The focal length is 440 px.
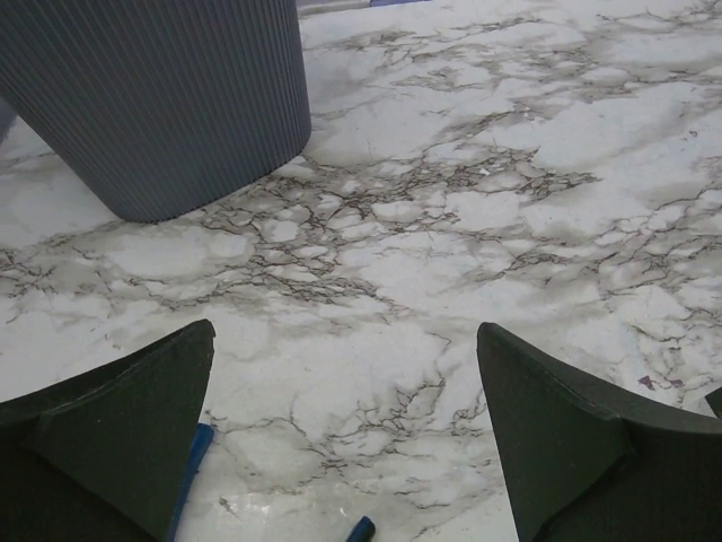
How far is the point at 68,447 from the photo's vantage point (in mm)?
76

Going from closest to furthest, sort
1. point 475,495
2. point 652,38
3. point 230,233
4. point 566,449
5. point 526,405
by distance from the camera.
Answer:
1. point 566,449
2. point 526,405
3. point 475,495
4. point 230,233
5. point 652,38

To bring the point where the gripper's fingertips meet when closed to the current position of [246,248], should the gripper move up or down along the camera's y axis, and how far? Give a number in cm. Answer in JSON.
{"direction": "up", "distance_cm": 4.0}

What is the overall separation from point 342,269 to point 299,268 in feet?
0.105

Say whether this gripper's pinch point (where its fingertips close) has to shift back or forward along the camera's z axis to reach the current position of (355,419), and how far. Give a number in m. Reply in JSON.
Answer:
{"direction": "forward", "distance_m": 0.114}

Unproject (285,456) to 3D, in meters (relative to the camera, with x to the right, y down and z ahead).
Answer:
(-0.045, 0.104, 0.254)

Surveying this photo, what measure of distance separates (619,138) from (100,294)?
1.447 feet

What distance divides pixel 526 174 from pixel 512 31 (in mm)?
228

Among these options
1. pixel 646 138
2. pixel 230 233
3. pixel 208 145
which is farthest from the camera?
pixel 646 138

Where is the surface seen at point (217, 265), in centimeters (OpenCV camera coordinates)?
(-11.2, -0.8, 33.5)

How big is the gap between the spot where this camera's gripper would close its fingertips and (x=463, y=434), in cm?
14.2

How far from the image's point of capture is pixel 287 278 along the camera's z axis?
1.059 feet

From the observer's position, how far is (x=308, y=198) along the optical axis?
36.6 cm

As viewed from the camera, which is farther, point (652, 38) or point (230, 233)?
point (652, 38)

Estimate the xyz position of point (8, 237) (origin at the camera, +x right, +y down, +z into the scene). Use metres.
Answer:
(-0.300, -0.033, 0.368)

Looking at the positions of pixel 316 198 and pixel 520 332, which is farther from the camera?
pixel 316 198

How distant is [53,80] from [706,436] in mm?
323

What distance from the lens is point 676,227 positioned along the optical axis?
1.055 ft

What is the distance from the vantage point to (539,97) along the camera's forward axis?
0.417 metres

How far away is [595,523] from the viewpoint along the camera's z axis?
75mm

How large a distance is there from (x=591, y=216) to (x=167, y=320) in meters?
0.322

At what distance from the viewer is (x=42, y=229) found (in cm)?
37.0

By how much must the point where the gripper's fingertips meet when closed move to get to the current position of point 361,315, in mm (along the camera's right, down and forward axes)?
(5, 8, 152)

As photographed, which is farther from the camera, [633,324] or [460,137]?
[460,137]

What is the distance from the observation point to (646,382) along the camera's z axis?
261 millimetres

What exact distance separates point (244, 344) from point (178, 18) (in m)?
0.202

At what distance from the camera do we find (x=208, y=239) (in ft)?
1.146
